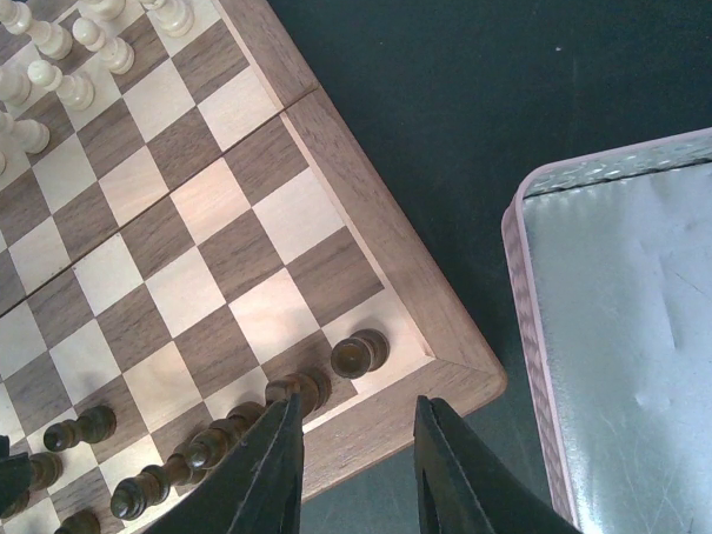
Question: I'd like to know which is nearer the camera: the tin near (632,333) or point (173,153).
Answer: The tin near (632,333).

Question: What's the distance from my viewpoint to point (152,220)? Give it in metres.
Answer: Approximately 0.207 metres.

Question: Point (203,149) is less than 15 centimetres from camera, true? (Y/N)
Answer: N.

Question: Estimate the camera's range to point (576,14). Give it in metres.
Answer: Approximately 0.198 metres.

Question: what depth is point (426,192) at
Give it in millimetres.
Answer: Approximately 206 millimetres.

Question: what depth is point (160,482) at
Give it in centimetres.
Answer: Approximately 16.1 centimetres.

